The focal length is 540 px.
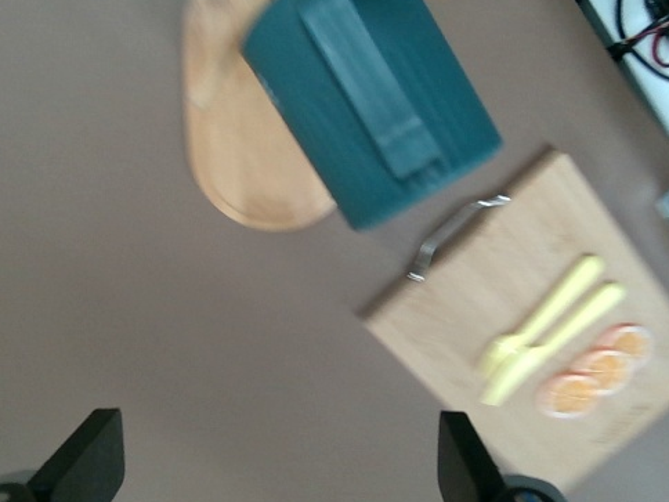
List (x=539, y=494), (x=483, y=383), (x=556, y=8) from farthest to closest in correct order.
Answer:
(x=483, y=383), (x=556, y=8), (x=539, y=494)

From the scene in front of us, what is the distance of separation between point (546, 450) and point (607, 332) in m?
0.149

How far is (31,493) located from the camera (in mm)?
109

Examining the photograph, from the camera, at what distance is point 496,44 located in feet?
1.509

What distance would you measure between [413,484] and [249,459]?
188mm

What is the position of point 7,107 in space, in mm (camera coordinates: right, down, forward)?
(-255, -112, 403)

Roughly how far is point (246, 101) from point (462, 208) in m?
0.219

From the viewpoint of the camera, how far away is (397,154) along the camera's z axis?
193mm

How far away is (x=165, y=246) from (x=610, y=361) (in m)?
0.460

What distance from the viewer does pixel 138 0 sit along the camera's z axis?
0.397m

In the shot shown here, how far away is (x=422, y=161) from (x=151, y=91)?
0.991 feet

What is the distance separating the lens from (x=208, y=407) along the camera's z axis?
0.521m

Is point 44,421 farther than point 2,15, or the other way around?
point 44,421

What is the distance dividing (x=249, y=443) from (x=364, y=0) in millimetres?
467

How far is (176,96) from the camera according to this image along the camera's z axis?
0.424 m

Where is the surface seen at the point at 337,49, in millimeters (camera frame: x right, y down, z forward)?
(1, -69, 183)

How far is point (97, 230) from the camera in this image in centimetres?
44.6

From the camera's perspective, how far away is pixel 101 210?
442mm

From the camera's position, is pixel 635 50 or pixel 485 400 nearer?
pixel 635 50

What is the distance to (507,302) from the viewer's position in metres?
0.526

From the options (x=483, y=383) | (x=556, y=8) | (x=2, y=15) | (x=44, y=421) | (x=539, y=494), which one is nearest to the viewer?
(x=539, y=494)

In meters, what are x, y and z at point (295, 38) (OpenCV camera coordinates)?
(-0.014, -0.077, 0.191)

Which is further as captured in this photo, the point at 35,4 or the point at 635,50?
the point at 635,50
